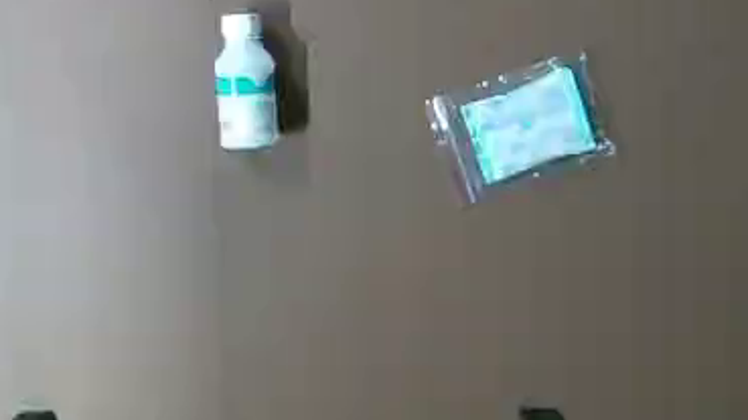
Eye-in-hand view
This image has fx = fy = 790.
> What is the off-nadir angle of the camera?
14°
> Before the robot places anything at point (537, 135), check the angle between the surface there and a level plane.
0°
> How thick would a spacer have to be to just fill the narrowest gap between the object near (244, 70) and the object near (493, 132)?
4.6 inches
